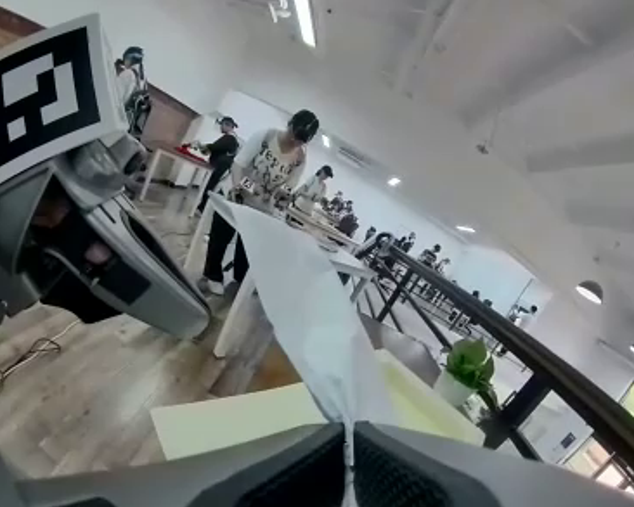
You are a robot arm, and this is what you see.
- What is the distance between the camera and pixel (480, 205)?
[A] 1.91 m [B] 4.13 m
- [B] 4.13 m
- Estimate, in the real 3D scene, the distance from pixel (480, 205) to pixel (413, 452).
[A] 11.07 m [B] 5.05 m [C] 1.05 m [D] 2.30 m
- [B] 5.05 m
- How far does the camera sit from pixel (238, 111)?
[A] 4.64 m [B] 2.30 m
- [A] 4.64 m
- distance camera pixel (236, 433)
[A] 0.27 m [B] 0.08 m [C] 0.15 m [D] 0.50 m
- [A] 0.27 m
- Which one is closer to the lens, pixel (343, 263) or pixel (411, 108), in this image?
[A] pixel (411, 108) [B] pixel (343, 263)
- [B] pixel (343, 263)
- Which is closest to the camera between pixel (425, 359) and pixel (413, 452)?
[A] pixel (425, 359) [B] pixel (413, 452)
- [B] pixel (413, 452)
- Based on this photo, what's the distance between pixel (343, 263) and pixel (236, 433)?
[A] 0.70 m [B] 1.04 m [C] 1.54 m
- [C] 1.54 m
